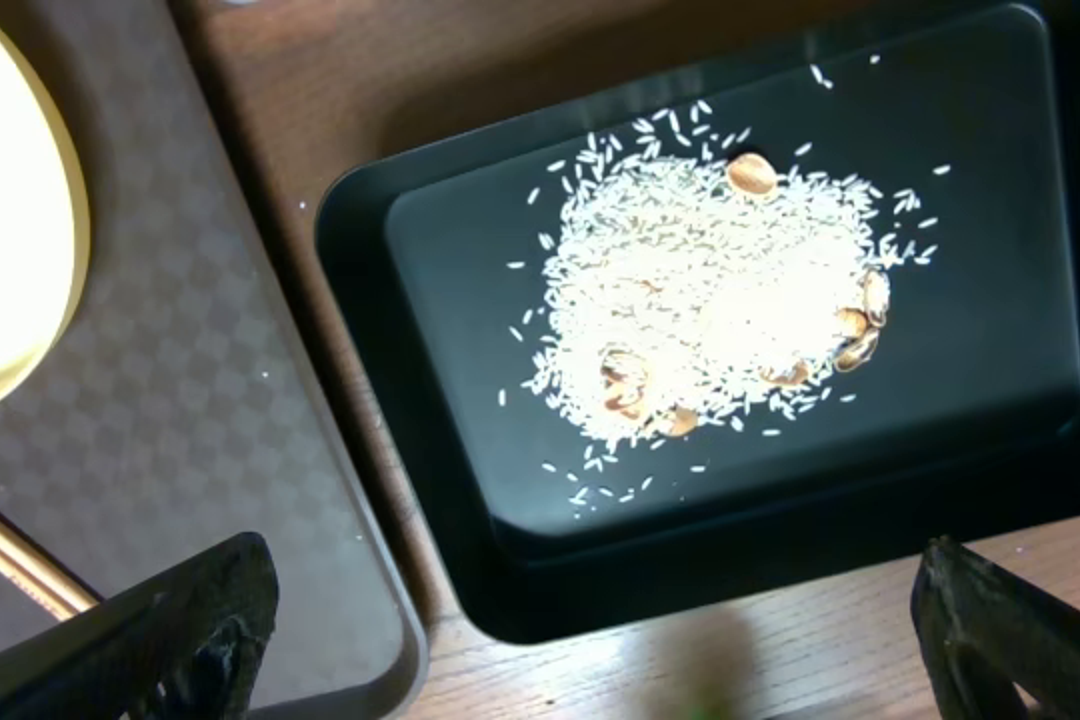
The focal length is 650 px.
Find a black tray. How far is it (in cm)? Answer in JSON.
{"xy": [1021, 423], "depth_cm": 26.0}
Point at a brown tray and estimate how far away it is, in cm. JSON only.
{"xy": [159, 449], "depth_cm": 27.3}
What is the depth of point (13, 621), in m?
0.298
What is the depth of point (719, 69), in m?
0.210
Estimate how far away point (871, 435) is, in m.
0.263
